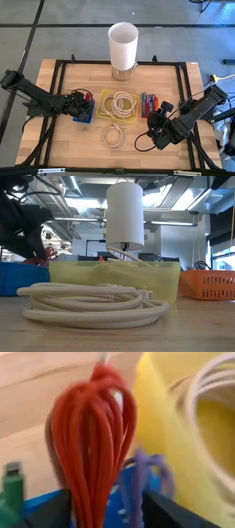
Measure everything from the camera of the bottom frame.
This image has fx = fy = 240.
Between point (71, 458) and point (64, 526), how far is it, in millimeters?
approx. 27 millimeters
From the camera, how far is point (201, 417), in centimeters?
approx. 24.9 centimeters
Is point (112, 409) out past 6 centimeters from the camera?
yes
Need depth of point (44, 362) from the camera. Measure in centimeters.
approx. 23.1 centimeters
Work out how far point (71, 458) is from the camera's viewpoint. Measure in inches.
approx. 3.6 inches
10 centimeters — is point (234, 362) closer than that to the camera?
no
